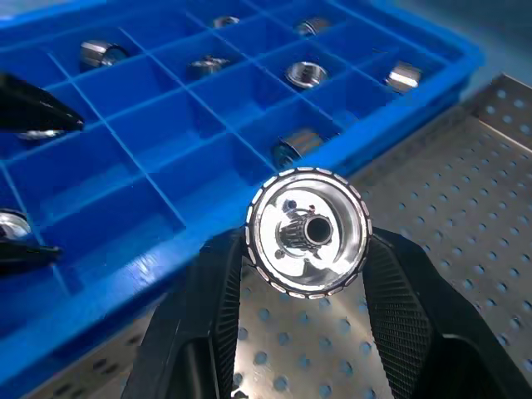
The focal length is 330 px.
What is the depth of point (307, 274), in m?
0.092
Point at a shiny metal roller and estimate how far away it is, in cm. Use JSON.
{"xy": [287, 218], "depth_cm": 9.8}
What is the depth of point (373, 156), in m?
0.217
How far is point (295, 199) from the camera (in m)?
0.099
